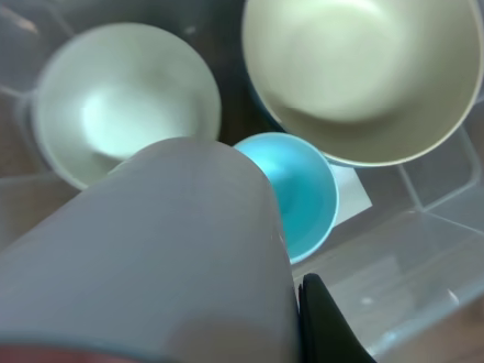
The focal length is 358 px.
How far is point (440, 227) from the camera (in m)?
0.336
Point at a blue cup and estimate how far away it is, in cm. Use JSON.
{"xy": [299, 191], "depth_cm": 22.5}
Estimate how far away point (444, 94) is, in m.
0.259
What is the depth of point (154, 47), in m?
0.254
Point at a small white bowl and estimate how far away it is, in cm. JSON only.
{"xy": [125, 98], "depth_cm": 27.7}
